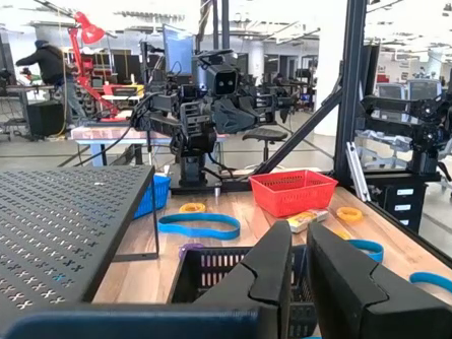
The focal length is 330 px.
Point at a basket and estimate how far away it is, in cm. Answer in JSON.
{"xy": [292, 192], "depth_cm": 59.3}
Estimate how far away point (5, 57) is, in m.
3.46
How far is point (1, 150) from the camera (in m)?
3.24
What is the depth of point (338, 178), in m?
0.79
